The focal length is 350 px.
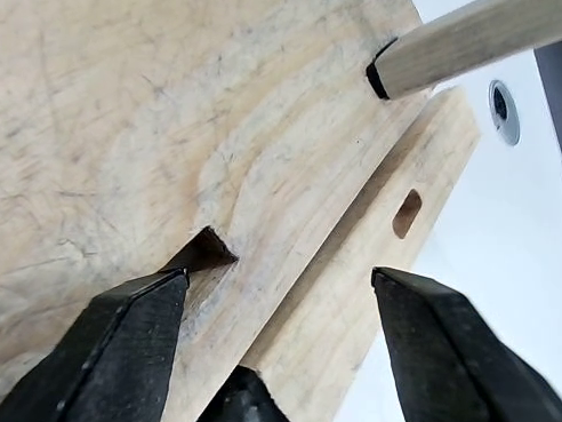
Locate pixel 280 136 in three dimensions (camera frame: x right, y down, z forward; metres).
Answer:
(0.000, -0.026, 0.127)

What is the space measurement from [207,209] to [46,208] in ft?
0.13

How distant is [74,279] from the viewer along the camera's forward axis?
0.274 ft

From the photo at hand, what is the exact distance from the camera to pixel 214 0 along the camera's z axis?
12.4 centimetres

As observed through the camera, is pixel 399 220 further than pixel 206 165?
Yes

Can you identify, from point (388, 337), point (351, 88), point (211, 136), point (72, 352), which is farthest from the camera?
point (351, 88)

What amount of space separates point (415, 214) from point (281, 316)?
0.299ft

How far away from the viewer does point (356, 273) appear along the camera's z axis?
5.38 inches

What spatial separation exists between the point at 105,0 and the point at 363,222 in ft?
0.36

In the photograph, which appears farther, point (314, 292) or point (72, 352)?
point (314, 292)

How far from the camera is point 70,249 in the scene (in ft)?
0.28

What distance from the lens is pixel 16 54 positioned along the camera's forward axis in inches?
3.49

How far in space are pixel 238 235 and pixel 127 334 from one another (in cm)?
5.2

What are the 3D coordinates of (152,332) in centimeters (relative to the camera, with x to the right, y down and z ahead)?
(-2.8, 2.6, 7.2)

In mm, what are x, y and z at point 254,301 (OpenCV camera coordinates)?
(-9, 29, 109)

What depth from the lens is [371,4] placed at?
175 mm

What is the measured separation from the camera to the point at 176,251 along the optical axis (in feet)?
0.32

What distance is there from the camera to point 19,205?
0.267ft

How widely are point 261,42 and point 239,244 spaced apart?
0.238 feet

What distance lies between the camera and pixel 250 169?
0.12 meters

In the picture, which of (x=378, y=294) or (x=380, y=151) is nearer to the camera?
(x=378, y=294)

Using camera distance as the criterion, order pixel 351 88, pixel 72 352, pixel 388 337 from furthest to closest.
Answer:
pixel 351 88
pixel 388 337
pixel 72 352

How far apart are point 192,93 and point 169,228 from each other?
0.141ft
